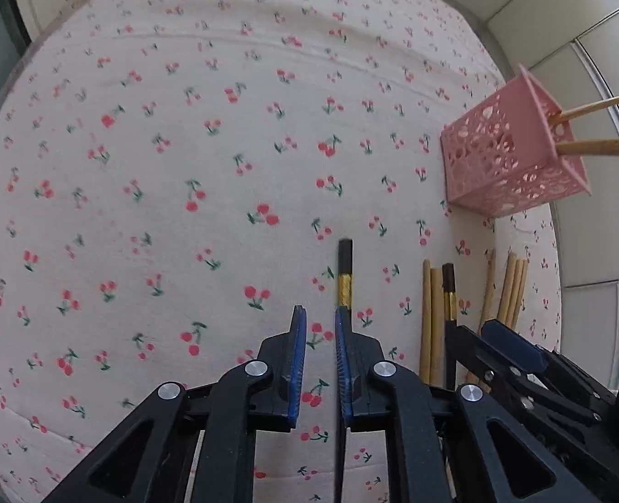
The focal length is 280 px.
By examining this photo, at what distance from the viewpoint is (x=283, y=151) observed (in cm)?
16.8

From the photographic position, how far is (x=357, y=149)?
7.24 inches

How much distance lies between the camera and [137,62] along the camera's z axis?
0.147 metres

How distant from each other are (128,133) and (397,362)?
22.8 cm

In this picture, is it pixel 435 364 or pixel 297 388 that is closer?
pixel 297 388

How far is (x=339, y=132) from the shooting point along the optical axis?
0.182 m

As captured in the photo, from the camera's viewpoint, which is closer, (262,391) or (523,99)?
(262,391)

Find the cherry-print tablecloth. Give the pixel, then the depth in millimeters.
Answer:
(163, 168), 145 millimeters

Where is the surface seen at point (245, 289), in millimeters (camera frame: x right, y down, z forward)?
(-35, 20, 149)

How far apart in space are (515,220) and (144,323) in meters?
0.320

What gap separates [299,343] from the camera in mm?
94

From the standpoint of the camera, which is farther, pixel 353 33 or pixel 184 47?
pixel 353 33

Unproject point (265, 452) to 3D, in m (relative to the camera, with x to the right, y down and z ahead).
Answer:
(-0.028, 0.119, 0.135)

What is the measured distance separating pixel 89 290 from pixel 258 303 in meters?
0.101

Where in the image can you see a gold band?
[344, 277]

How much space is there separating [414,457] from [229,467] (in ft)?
0.125

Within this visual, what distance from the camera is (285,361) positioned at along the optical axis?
0.082 metres

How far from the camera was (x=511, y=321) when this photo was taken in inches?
7.79

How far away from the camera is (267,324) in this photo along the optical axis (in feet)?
0.489
